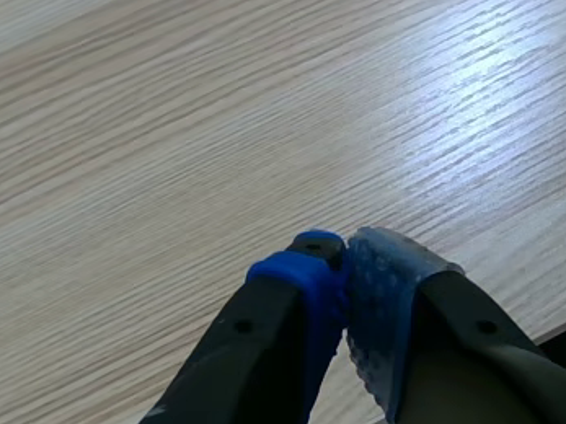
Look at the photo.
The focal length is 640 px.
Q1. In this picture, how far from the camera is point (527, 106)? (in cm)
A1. approximately 21.9 centimetres

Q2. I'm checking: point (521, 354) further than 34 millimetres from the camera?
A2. yes

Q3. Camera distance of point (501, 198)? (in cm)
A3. approximately 20.6 centimetres

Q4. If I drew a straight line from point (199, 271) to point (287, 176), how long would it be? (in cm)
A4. approximately 4.5 centimetres

